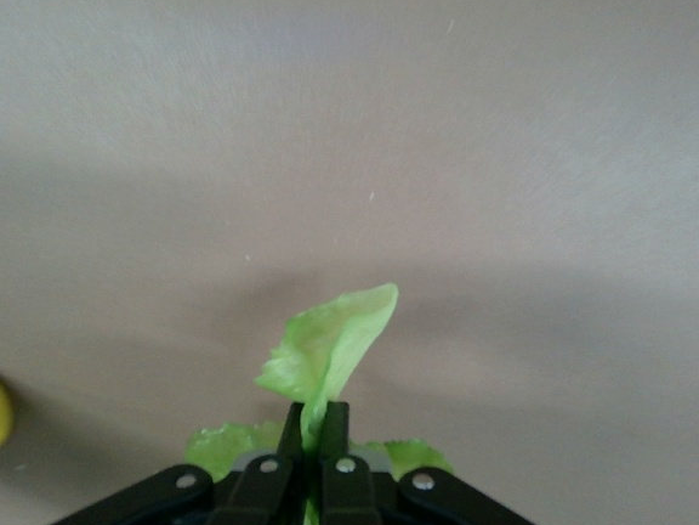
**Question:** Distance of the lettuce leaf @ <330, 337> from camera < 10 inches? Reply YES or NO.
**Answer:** YES.

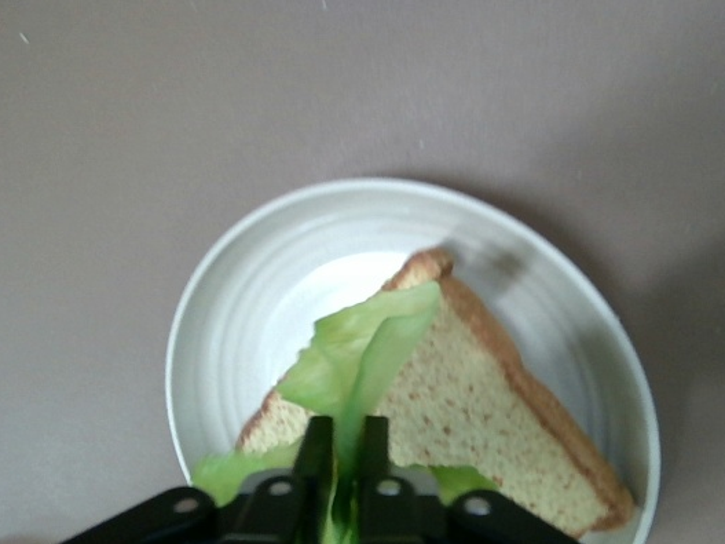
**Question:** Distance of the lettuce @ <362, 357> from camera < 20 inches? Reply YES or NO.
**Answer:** YES.

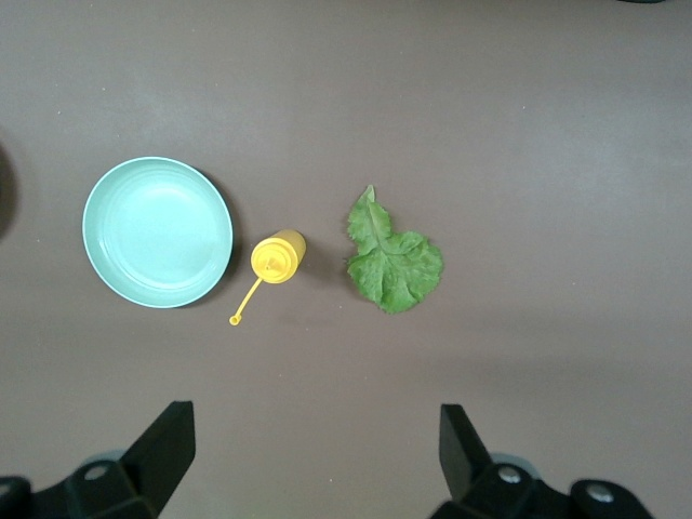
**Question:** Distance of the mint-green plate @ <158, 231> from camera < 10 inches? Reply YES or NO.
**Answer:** NO.

